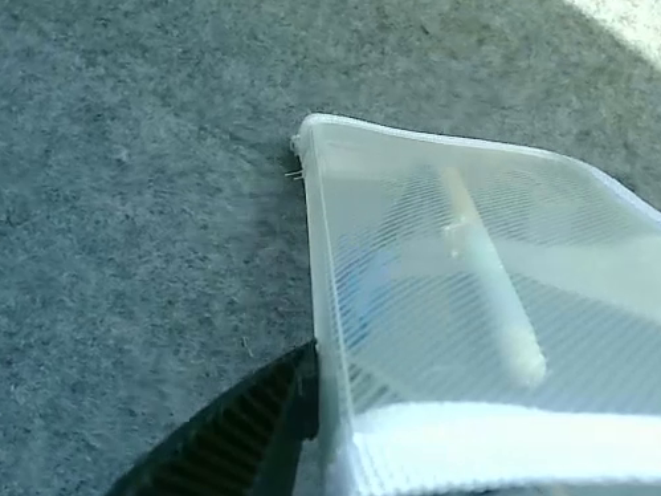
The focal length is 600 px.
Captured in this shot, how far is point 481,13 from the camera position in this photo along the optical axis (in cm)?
28.6

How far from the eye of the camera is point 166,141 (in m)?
0.279

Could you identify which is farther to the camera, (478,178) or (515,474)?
(478,178)

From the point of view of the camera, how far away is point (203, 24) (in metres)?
0.282

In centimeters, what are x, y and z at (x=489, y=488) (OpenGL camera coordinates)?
(2.4, -3.6, -8.8)

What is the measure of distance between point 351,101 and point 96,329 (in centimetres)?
15.8

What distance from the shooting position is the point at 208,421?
0.107 metres

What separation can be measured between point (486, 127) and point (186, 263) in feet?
0.505

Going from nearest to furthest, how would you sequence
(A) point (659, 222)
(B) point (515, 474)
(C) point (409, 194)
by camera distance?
1. (B) point (515, 474)
2. (C) point (409, 194)
3. (A) point (659, 222)

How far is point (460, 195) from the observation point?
0.826 feet

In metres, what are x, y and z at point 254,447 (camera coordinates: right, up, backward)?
(-0.013, -0.035, -0.103)

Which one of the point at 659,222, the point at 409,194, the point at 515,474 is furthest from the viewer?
the point at 659,222

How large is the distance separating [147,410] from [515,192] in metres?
0.192

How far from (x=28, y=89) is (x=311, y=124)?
0.130m

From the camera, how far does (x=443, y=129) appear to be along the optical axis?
283mm

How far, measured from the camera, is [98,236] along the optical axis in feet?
0.907

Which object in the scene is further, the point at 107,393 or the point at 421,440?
the point at 107,393

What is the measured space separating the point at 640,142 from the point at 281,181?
6.73 inches

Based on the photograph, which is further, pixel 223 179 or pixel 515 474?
pixel 223 179

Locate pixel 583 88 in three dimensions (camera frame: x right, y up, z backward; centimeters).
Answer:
(11.9, 7.5, -28.6)

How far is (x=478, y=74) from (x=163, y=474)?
0.244 metres

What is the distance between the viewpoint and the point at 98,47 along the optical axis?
280 millimetres

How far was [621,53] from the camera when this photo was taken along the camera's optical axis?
28.8 centimetres
